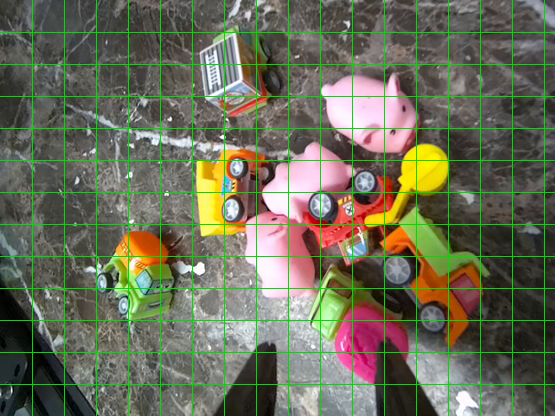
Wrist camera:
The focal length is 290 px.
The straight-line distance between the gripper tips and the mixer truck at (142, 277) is 14.6 centimeters.
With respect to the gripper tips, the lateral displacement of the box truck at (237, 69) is 4.6 centimeters to the left.
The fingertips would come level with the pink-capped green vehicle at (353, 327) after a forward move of 2.2 centimeters.
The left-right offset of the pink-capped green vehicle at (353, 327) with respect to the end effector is 1.3 centimeters to the right.
